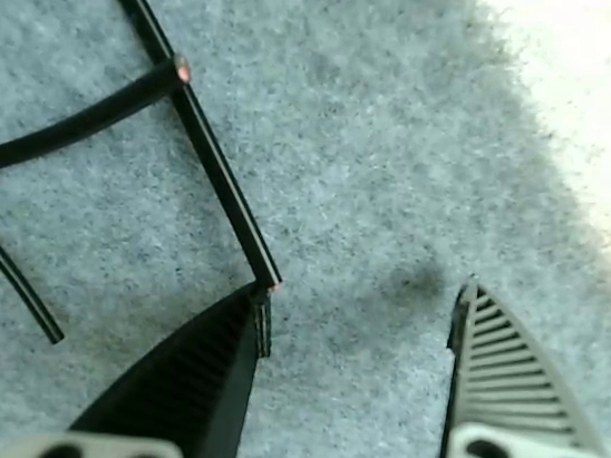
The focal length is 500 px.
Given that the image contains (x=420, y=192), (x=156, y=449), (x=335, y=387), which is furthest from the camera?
(x=335, y=387)

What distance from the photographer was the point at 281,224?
125mm

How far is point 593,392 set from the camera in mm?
147

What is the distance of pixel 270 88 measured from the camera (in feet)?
0.357

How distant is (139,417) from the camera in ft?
0.279

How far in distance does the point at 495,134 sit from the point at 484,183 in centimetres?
1.2

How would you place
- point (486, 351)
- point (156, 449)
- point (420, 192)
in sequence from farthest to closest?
point (420, 192)
point (486, 351)
point (156, 449)

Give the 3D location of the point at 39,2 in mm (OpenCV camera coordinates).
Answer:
(-55, -47, 103)

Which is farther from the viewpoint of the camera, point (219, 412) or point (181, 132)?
point (181, 132)

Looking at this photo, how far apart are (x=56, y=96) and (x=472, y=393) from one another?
0.105 metres

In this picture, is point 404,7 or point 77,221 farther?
point 77,221

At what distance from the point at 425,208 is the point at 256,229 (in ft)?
0.134

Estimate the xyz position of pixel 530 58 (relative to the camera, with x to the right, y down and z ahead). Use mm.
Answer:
(46, -35, 104)

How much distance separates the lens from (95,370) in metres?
0.153

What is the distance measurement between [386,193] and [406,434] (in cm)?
8.3

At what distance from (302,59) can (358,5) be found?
0.015 meters

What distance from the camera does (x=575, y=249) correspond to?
0.125 metres

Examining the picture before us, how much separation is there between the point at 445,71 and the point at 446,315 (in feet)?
0.211

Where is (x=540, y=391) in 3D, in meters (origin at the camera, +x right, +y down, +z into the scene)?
(0.041, 0.028, 0.089)

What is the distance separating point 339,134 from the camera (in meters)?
0.113

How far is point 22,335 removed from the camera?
147 millimetres

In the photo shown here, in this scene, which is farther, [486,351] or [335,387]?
[335,387]

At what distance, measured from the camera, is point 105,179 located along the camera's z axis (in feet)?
0.398
